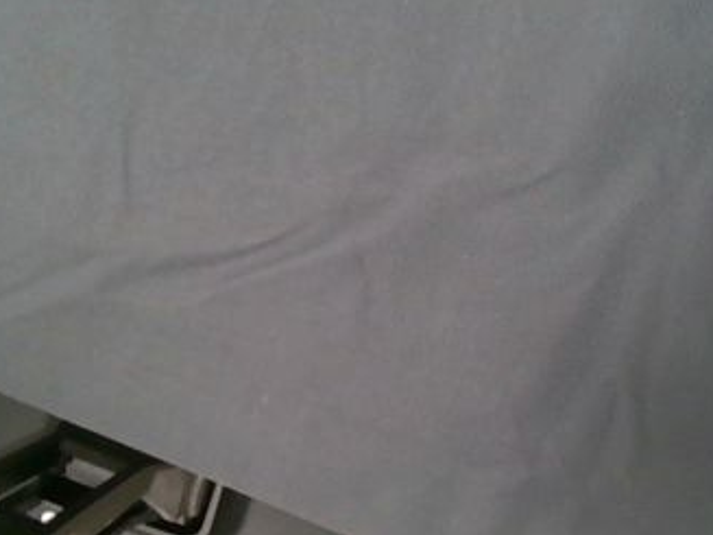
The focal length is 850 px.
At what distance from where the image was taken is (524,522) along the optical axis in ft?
0.814

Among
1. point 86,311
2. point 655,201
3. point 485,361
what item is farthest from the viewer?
point 86,311

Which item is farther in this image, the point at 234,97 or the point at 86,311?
the point at 86,311

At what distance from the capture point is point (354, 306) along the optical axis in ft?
0.806

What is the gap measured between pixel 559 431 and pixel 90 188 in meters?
0.155

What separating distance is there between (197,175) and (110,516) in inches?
21.73

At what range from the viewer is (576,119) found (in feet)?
0.714

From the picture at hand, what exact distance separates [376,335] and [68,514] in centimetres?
49.0

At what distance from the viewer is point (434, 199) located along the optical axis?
23.2 centimetres

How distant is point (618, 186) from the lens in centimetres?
21.9

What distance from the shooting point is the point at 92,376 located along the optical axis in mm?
273

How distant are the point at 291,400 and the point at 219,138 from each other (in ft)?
0.261

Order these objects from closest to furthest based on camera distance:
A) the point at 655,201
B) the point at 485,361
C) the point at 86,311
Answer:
the point at 655,201
the point at 485,361
the point at 86,311

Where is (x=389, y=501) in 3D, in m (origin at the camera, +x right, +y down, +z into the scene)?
(0.010, 0.073, 0.259)

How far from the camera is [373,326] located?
9.65 inches

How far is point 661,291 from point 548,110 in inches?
2.21

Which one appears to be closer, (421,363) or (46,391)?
(421,363)

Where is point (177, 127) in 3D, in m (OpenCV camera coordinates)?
(-0.050, -0.039, 0.247)

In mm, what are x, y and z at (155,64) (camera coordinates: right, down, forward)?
(-55, -55, 243)

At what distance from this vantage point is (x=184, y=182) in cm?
25.0

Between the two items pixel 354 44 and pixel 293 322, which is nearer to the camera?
pixel 354 44

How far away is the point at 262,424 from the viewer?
0.860 ft

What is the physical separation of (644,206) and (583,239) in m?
0.018
